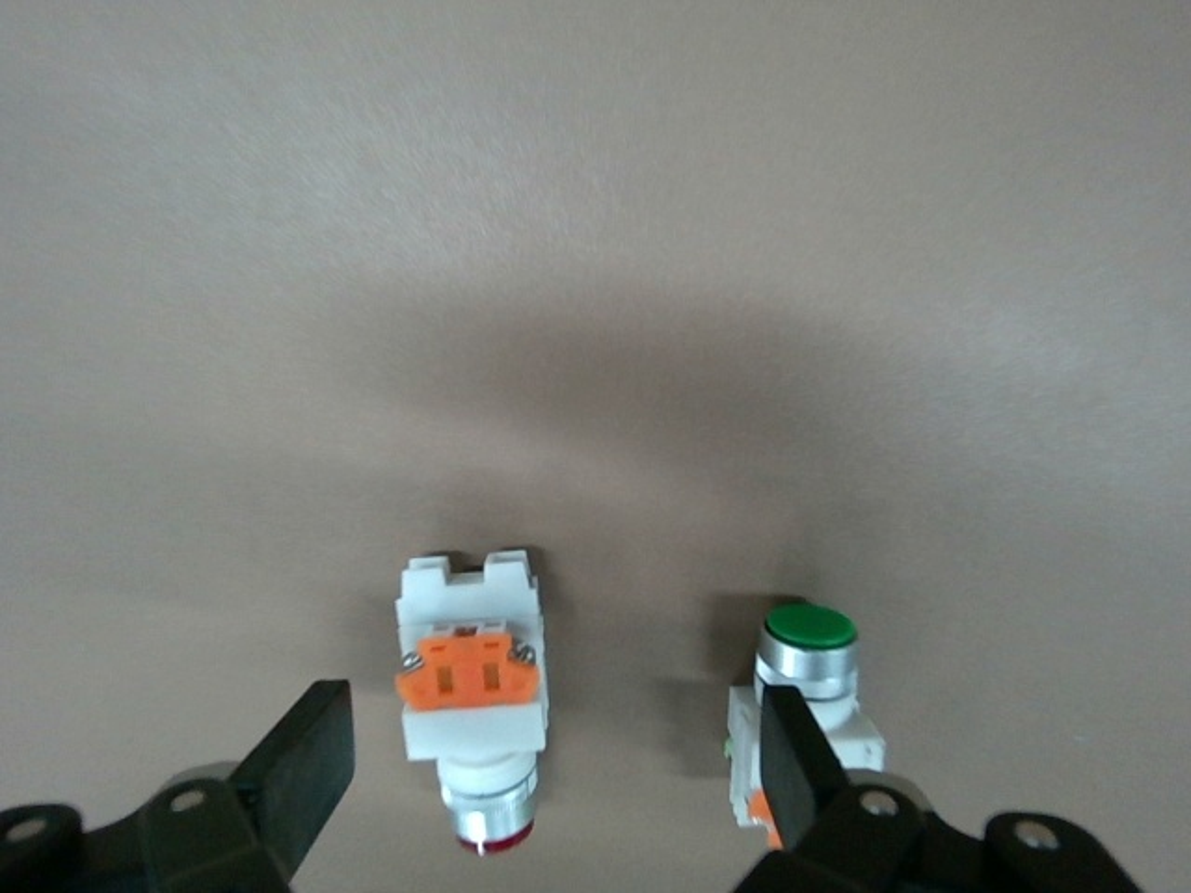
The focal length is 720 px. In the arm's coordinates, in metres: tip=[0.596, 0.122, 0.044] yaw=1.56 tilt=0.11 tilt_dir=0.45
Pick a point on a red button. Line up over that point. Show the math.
Red button: at (473, 698)
Spot straight below the gripper: (557, 628)
Gap right in the image ≈ -0.022 m
Gap up in the image ≈ -0.006 m
Image right, in the arm's axes = (cos(yaw), sin(yaw)) = (cos(1.56), sin(1.56)) = (0.011, 1.000)
Image up, in the arm's axes = (-sin(yaw), cos(yaw)) = (-1.000, 0.011)
Move = gap right · image right + gap up · image up = -0.022 · (0.011, 1.000) + (-0.006) · (-1.000, 0.011) = (0.006, -0.022) m
Goal = tip + move = (0.596, 0.122) + (0.006, -0.022) = (0.602, 0.100) m
Length of the move = √(0.006² + (-0.022)²) = 0.023 m
Already lined up (within 0.02 m)? 0.023 ≥ 0.02, so no
